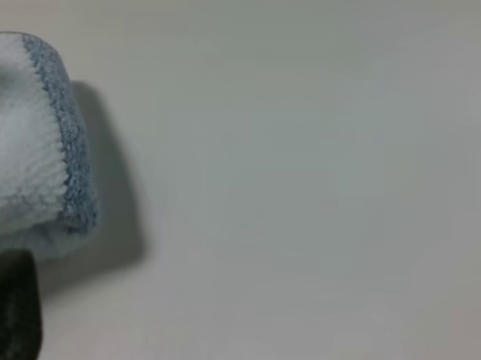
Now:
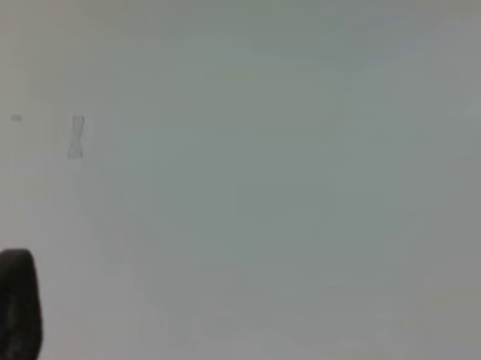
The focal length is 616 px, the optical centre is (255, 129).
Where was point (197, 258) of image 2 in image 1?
[198, 259]
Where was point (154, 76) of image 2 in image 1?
[154, 77]
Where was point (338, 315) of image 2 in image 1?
[338, 316]
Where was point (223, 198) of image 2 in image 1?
[224, 199]
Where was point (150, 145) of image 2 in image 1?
[150, 146]
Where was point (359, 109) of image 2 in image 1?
[359, 109]
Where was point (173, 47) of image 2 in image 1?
[172, 47]
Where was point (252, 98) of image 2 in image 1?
[252, 99]
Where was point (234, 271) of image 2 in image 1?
[235, 272]
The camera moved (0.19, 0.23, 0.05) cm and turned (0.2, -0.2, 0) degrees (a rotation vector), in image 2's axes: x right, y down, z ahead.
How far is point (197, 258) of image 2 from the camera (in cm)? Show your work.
Same point in image 1: (198, 259)
Lens distortion: small
Corrected for the turn = (198, 259) rotated by (-0.2, 0.2, 0) degrees = (200, 261)
Disparity in x = 200 - 197 = 3 px, too small to triangulate
Depth ≈ 40.3 cm
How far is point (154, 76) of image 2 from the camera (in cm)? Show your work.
Same point in image 1: (154, 77)
Lens distortion: small
Corrected for the turn = (154, 77) rotated by (-0.2, 0.2, 0) degrees = (156, 79)
Disparity in y = 79 - 76 = 3 px, too small to triangulate
Depth ≈ 51.1 cm
